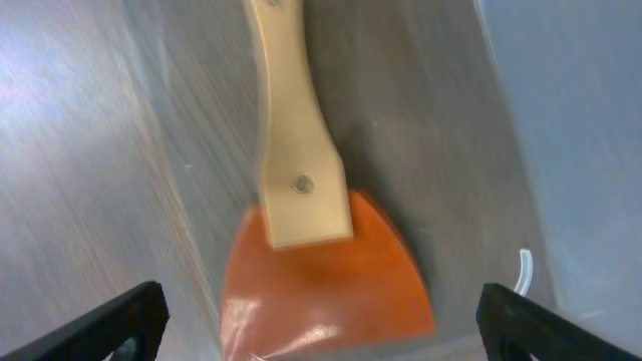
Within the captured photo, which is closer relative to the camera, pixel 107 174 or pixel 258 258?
pixel 258 258

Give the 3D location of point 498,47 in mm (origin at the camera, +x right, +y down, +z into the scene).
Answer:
(83, -61, 150)

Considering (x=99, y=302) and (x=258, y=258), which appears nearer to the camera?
(x=258, y=258)

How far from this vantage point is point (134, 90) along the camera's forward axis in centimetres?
16.3

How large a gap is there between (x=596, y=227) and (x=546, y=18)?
98 millimetres

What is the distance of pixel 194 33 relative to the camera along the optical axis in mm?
161

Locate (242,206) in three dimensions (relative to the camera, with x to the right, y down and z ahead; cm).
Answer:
(-3.7, 1.3, 16.1)

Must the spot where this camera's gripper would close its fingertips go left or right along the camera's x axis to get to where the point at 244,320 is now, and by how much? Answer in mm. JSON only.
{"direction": "left", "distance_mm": 32}

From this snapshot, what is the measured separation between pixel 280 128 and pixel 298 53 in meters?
0.033

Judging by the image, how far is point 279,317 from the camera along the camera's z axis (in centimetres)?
14.2

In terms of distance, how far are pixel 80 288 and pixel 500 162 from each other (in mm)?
218

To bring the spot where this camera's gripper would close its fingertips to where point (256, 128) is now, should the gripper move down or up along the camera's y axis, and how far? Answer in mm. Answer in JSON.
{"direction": "up", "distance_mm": 60}

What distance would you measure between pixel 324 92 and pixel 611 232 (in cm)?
14.6

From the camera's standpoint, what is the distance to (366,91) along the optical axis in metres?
0.155

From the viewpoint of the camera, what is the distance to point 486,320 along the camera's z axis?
90 millimetres

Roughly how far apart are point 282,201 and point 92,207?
0.105 m

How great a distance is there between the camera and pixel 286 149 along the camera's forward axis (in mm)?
136

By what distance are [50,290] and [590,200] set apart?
0.880 ft

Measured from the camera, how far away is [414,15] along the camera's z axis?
0.504 ft

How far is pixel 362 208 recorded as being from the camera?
0.140 metres

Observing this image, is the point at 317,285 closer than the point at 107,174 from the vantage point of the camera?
Yes

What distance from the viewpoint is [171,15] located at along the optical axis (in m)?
0.162

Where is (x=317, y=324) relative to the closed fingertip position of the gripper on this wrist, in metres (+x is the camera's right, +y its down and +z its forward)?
(0.000, 0.028, 0.046)

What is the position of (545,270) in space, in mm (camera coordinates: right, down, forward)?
(106, 42, 150)

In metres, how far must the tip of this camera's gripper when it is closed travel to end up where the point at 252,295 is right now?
0.058
